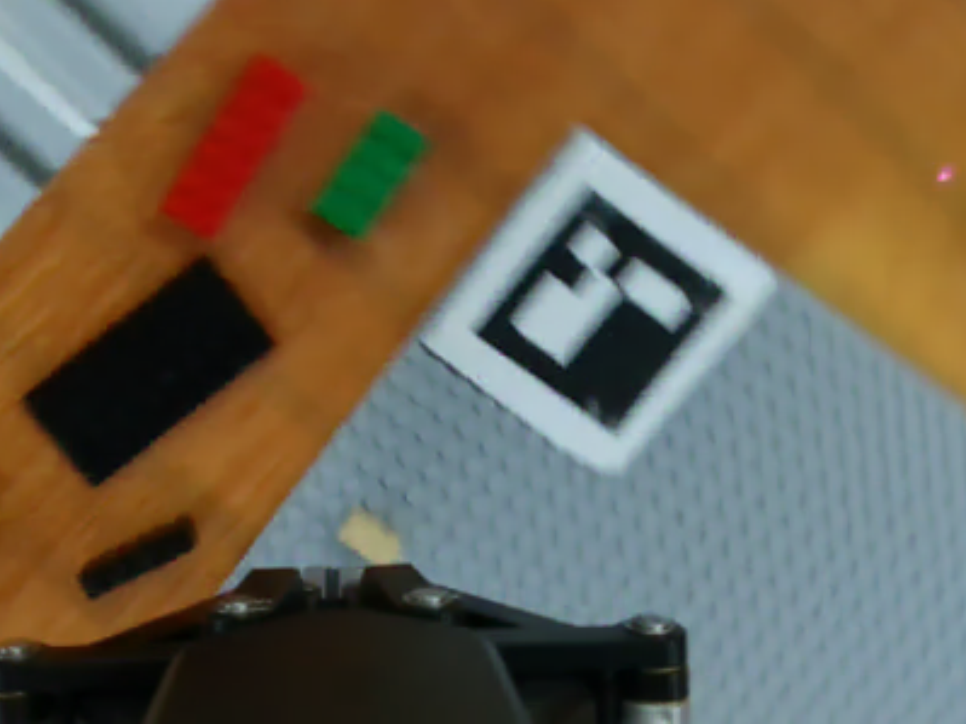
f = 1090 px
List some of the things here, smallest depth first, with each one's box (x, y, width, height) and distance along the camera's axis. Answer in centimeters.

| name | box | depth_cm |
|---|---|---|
| red toy brick | [162, 56, 143, 184] | 28.0 |
| green toy brick | [312, 111, 114, 126] | 28.3 |
| black white marker tag | [421, 131, 354, 341] | 29.4 |
| beige toy brick | [339, 508, 63, 59] | 29.4 |
| black rectangular block | [24, 259, 247, 225] | 29.5 |
| black rectangular block | [80, 516, 116, 82] | 29.7 |

